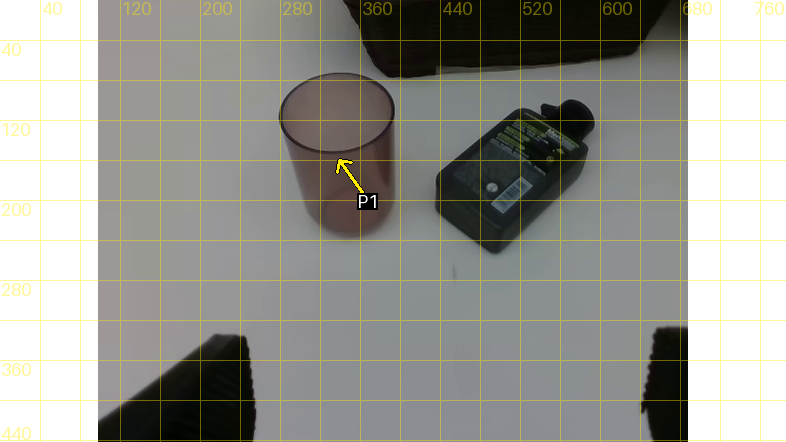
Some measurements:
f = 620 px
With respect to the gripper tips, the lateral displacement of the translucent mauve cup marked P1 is 5.5 centimetres to the left.
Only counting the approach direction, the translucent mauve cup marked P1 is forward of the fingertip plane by 24.0 centimetres.
